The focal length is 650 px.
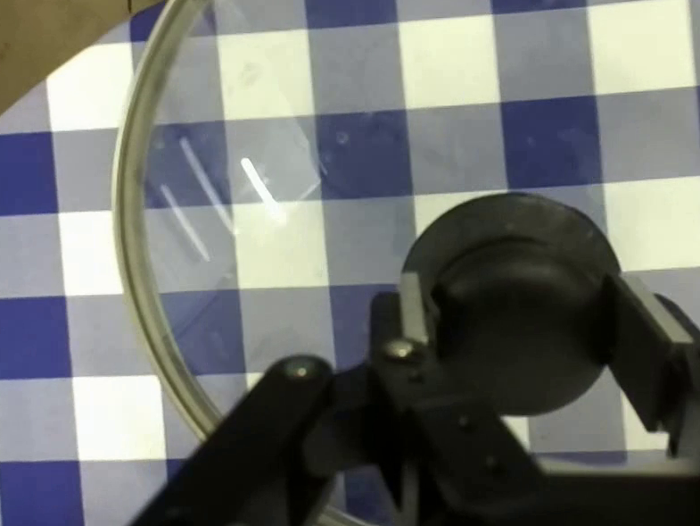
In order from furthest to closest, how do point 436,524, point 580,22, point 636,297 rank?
point 580,22
point 636,297
point 436,524

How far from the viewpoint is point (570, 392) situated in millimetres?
164

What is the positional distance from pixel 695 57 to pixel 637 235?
3.37 inches

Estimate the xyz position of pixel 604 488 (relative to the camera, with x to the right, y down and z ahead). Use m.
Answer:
(0.036, 0.032, 0.092)

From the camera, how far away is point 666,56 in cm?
29.0

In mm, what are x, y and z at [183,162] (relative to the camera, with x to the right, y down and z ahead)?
(-83, -51, 332)

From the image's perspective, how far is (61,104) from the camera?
34.3cm

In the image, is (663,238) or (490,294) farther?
(663,238)

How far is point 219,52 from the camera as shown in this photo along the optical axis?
325 mm

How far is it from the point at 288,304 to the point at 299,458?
0.729 ft

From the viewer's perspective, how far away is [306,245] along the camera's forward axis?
32.4 centimetres

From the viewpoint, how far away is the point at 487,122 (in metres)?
0.306

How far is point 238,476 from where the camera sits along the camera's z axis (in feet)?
0.310

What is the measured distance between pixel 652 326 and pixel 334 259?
20.0cm

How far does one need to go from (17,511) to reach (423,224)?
25.6 centimetres

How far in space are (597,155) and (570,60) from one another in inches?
1.83

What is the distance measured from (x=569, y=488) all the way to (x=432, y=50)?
256 millimetres

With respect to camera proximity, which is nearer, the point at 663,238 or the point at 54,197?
the point at 663,238

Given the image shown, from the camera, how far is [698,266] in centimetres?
29.6

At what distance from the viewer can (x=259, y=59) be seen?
322mm

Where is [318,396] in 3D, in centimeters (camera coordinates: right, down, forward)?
(-0.5, 2.3, 11.2)

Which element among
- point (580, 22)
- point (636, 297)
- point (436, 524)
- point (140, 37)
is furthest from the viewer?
point (140, 37)

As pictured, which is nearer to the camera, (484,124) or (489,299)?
(489,299)
